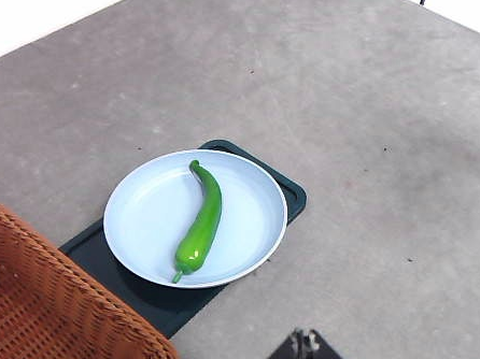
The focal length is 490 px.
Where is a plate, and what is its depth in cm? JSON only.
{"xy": [152, 209], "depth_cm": 58.2}
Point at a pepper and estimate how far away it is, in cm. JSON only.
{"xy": [195, 246], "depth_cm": 52.9}
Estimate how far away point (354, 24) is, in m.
0.864
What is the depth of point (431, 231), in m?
0.606
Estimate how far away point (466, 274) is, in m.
0.571
